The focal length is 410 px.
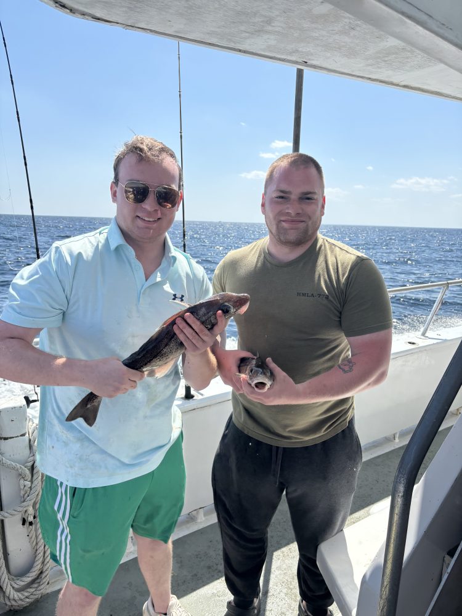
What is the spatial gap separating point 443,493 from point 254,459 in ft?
4.14

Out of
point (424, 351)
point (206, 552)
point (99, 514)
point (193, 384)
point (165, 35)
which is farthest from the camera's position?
point (424, 351)

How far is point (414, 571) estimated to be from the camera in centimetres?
160

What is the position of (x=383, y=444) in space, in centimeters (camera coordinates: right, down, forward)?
(184, 164, 495)

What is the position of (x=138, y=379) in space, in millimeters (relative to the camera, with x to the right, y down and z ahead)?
(-477, 369, 2115)

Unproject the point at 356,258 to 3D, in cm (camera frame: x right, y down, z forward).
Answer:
(78, -31, 254)

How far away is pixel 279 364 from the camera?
265 cm

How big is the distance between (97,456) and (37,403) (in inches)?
45.6

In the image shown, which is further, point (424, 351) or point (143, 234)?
point (424, 351)

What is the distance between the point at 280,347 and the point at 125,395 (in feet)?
3.25

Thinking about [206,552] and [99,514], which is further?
[206,552]

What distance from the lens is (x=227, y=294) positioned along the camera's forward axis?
2.36 m

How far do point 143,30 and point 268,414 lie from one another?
2.17 metres

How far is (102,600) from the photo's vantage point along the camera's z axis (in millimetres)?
2945

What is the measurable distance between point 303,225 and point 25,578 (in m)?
3.07

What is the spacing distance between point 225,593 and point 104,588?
1.11 meters

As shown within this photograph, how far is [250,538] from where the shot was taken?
8.91 ft

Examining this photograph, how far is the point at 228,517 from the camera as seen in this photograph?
2.75 metres

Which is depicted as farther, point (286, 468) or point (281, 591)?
point (281, 591)

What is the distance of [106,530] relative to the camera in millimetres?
2299

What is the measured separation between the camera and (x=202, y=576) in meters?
3.18

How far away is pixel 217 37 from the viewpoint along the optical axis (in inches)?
74.0

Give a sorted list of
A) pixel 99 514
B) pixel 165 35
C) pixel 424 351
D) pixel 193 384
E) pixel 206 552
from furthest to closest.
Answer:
1. pixel 424 351
2. pixel 206 552
3. pixel 193 384
4. pixel 99 514
5. pixel 165 35
